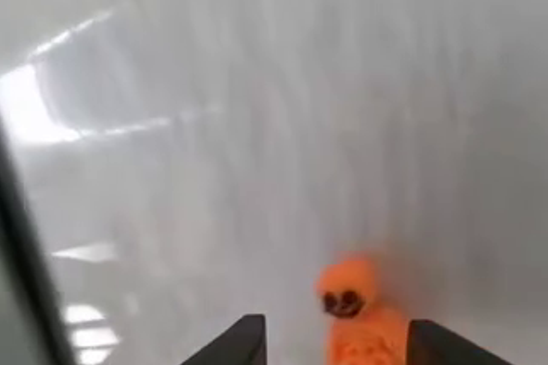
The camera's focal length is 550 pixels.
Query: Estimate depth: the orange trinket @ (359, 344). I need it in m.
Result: 0.121
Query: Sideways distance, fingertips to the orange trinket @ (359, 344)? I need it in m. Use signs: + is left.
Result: -0.006
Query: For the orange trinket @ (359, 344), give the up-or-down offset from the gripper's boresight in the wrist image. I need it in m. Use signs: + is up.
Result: -0.007
